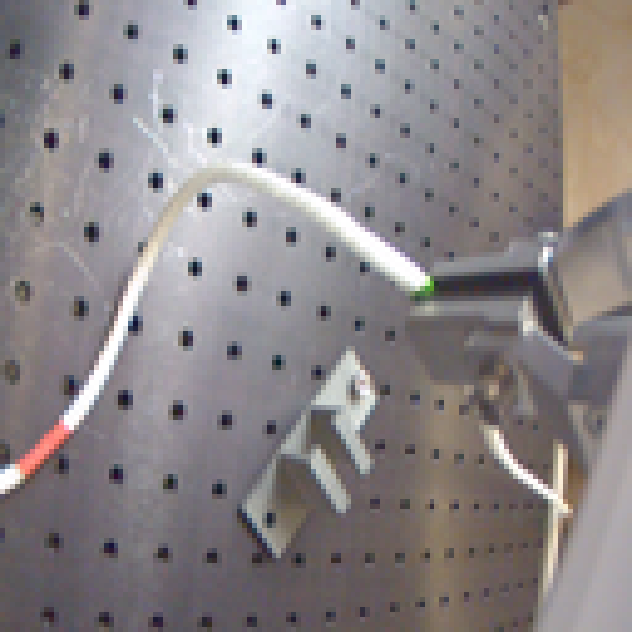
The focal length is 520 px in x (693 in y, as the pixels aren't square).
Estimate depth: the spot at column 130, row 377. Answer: The spot at column 130, row 377 sits about 21.3 cm away.
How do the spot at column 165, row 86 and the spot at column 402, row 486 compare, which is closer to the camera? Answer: The spot at column 165, row 86, it seems.
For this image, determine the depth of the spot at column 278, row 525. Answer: 25.1 cm or so.
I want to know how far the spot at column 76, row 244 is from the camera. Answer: The camera is 19.9 cm from the spot at column 76, row 244.
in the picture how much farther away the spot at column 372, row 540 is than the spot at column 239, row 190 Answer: by 4.6 cm
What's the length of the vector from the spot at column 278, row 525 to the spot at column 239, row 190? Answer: Around 12.6 cm, point to point.
